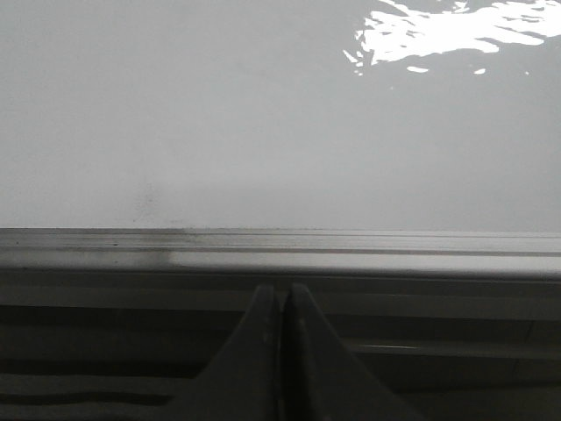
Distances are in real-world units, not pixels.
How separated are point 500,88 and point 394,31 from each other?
57 millimetres

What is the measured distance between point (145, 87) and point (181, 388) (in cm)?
15.3

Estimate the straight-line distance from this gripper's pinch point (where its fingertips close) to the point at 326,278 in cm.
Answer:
8.8

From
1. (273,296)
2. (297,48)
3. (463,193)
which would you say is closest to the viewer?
(273,296)

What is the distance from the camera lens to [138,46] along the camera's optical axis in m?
0.236

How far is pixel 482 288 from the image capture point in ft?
0.637

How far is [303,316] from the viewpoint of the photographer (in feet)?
0.308

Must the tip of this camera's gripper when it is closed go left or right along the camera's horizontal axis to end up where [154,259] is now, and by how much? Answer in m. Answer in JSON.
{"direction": "left", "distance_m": 0.062}

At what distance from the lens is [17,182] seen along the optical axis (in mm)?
234

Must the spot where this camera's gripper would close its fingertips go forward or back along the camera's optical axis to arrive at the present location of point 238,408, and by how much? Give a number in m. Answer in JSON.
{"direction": "back", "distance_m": 0.054}

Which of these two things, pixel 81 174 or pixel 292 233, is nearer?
pixel 292 233

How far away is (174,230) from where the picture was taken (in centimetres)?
21.9

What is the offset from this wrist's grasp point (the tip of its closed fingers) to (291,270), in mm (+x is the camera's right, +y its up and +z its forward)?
(5, -4, 89)

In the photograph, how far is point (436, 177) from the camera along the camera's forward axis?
0.668 ft

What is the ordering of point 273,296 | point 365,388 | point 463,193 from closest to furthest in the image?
point 365,388, point 273,296, point 463,193

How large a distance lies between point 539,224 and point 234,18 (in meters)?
0.179

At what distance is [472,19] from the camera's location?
0.212 metres

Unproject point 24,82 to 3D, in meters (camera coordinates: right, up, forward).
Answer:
(-0.142, 0.062, 0.243)

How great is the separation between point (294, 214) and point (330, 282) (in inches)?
1.44

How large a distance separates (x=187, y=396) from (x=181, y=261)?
151 millimetres

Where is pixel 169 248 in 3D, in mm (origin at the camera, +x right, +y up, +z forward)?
(-55, -28, 215)

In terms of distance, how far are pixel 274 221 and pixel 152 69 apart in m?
0.106

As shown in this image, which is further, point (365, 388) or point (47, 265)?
point (47, 265)

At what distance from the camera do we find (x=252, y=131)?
220 millimetres

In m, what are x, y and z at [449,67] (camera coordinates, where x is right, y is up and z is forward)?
(0.081, 0.061, 0.210)

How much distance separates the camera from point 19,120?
24.0 centimetres

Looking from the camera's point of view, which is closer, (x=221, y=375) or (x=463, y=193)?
(x=221, y=375)
